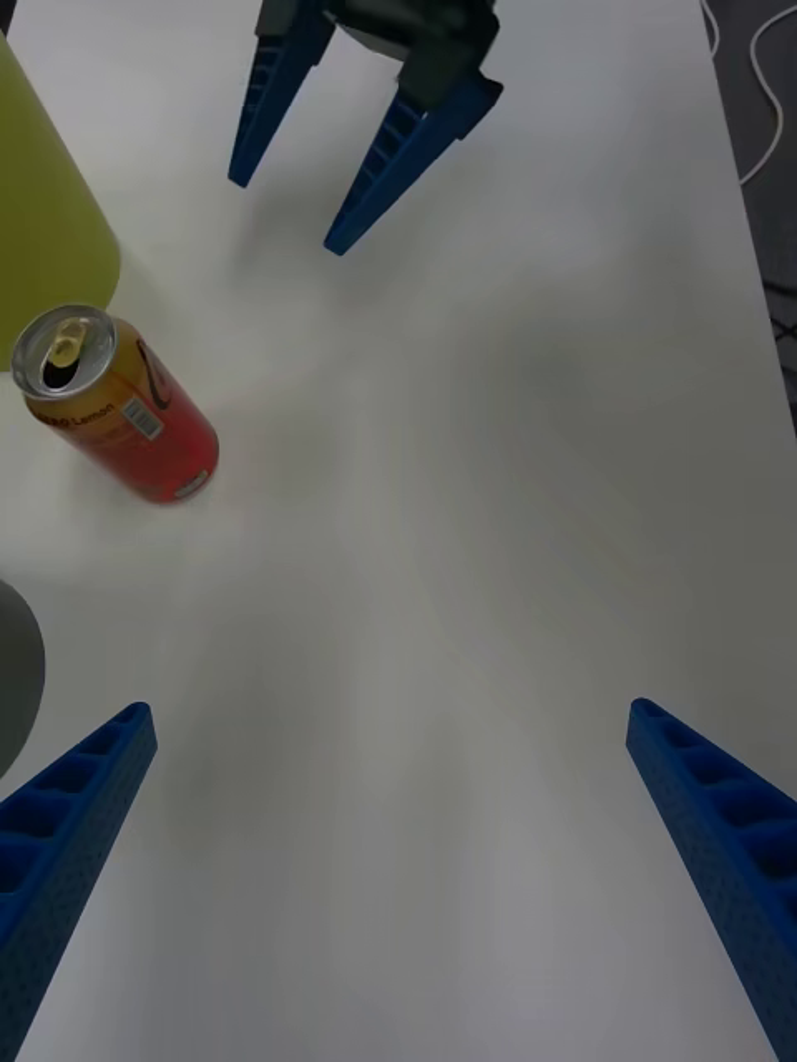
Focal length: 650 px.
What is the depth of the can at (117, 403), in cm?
33.6
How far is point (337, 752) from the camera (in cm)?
34.5
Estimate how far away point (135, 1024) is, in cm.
32.0
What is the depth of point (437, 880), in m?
0.320
